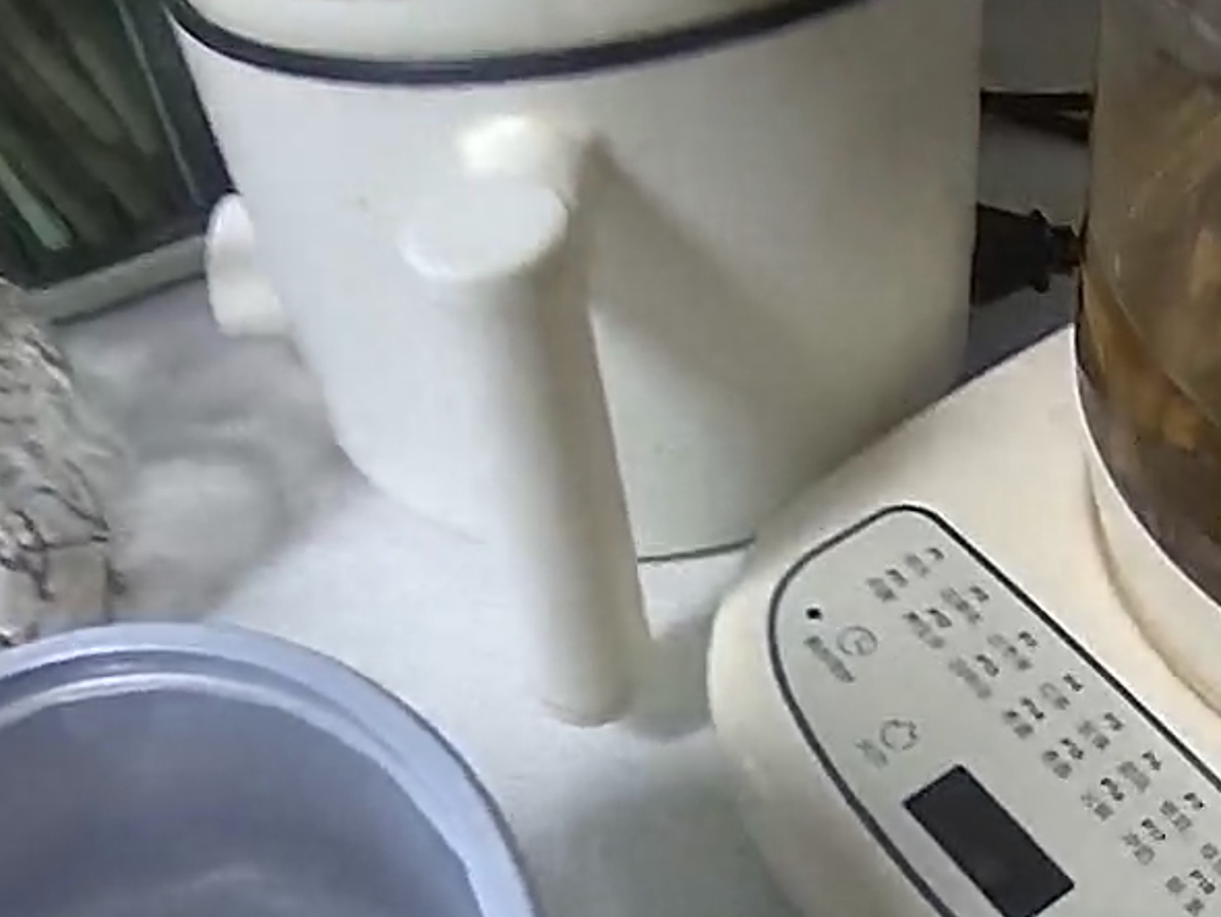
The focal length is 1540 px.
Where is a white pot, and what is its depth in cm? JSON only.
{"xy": [731, 245], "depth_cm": 26.8}
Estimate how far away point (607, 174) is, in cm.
25.2
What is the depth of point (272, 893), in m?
0.187
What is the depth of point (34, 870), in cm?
19.0
